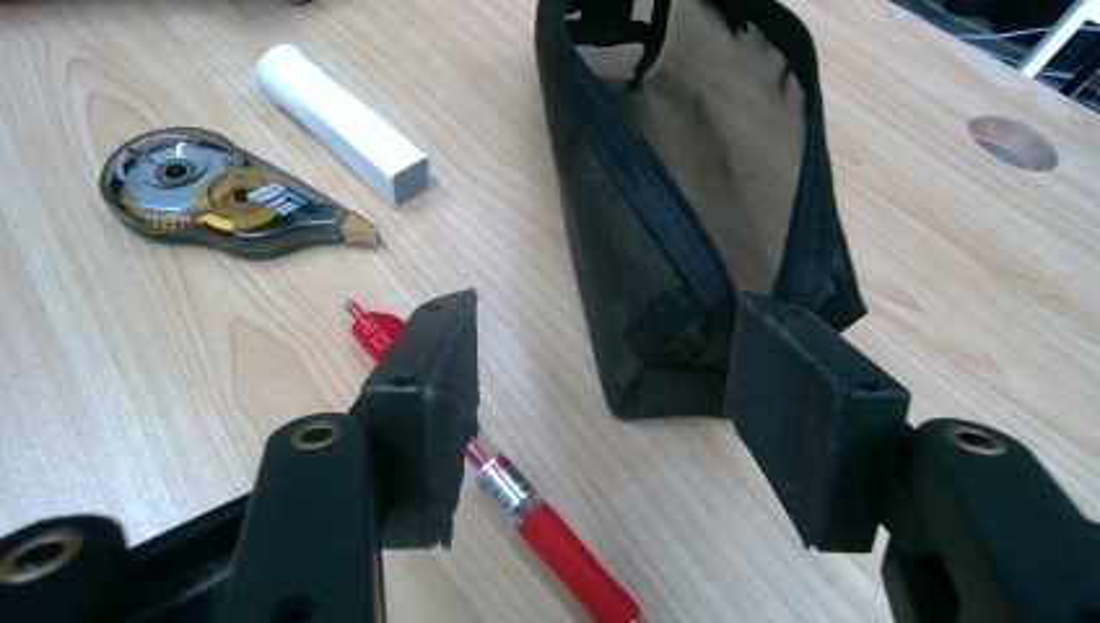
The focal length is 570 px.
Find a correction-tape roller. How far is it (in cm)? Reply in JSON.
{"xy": [214, 195], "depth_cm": 20.5}
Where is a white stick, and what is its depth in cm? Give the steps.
Pixel: (343, 123)
Endpoints: (263, 55), (423, 191)
Size in the image = √((423 - 263)² + (191 - 55)²) = 210 px
Real size ≈ 9.1 cm
Distance = focal length · real size / size in the image = 570 · 9.1 / 210 = 24.7 cm
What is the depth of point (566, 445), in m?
0.182
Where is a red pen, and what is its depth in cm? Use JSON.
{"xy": [520, 499], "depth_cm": 16.0}
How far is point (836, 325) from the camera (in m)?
0.154
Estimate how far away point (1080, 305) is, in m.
0.250
